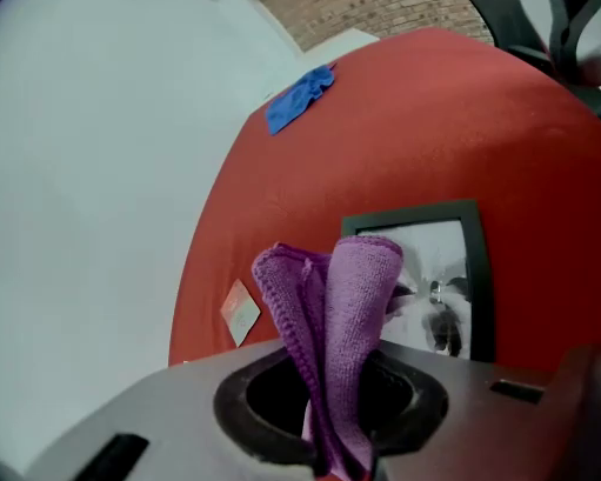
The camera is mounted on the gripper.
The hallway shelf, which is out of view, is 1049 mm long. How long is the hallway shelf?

1049 mm

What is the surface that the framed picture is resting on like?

It is a smooth, plain red surface, like a covered tabletop.

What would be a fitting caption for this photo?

A gripper holds a purple cloth above a red surface with a few other items on it.

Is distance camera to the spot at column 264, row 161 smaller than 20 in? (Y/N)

Y

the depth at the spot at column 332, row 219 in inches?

7.5 in

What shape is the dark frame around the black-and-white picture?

Rectangular

